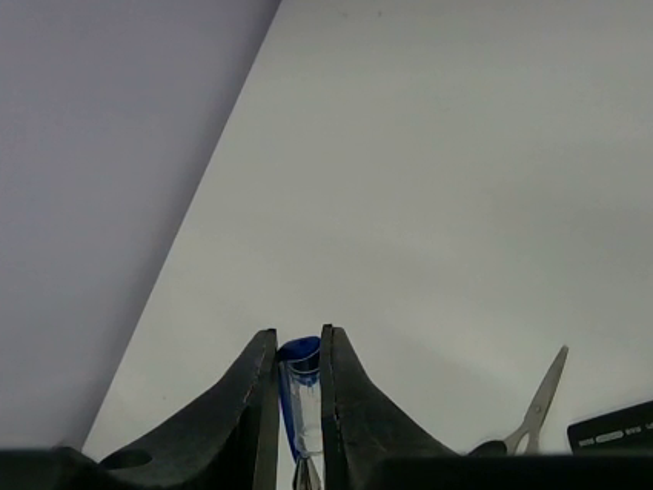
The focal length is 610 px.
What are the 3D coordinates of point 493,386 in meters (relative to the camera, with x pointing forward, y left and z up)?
(0.369, -0.103, -0.087)

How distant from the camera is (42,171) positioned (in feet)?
1.975

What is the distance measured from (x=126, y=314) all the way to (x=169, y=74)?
0.272m

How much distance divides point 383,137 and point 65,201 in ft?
1.102

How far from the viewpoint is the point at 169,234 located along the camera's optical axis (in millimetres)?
703

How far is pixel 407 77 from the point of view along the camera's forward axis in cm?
52.6

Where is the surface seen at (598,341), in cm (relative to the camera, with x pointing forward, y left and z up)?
(33.8, -15.3, -5.4)

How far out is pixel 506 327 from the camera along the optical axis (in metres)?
0.378

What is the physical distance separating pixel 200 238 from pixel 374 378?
296mm

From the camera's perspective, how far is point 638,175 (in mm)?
359

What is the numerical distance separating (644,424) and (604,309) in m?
0.071

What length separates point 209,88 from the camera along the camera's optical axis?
0.702 m

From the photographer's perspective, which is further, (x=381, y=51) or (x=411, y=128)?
(x=381, y=51)

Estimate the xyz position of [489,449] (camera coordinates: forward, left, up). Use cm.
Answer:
(35.4, -9.6, -12.1)

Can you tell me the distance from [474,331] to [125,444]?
0.393m

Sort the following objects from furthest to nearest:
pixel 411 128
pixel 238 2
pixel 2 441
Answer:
pixel 238 2
pixel 2 441
pixel 411 128

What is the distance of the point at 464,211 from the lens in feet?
1.423

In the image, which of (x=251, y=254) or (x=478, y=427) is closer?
(x=478, y=427)

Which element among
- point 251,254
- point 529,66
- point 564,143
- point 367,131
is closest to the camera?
point 564,143

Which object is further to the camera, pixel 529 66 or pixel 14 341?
pixel 14 341

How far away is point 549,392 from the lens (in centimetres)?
34.4

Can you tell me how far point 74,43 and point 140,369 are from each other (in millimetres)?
335

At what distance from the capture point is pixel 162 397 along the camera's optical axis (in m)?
0.591
